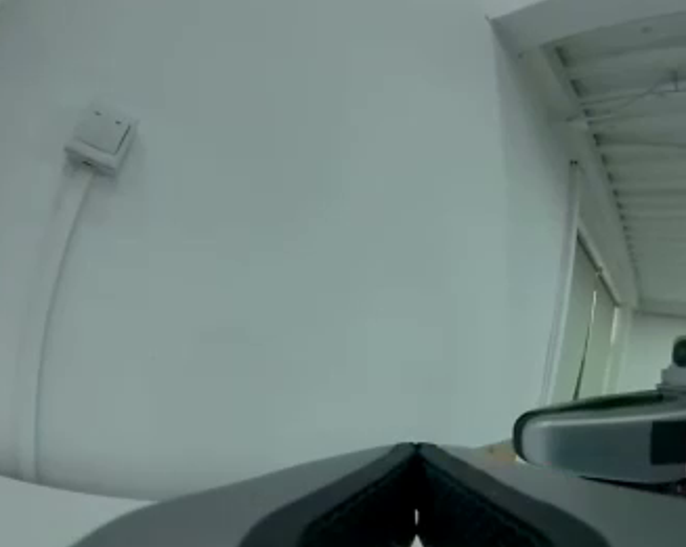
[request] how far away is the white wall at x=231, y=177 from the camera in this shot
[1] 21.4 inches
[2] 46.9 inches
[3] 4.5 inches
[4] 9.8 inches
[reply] [1] 21.4 inches
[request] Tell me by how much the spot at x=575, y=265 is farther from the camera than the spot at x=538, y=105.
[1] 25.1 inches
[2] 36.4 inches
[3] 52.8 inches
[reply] [2] 36.4 inches
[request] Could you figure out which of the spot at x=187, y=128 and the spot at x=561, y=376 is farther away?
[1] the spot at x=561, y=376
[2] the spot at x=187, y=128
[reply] [1] the spot at x=561, y=376
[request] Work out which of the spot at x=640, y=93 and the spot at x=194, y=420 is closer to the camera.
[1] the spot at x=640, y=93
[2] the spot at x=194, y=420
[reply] [2] the spot at x=194, y=420
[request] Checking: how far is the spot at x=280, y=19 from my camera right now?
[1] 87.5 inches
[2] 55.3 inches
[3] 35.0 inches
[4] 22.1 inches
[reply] [4] 22.1 inches
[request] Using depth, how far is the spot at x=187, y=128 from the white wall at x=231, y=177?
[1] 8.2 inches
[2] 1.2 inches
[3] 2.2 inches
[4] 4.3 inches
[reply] [4] 4.3 inches
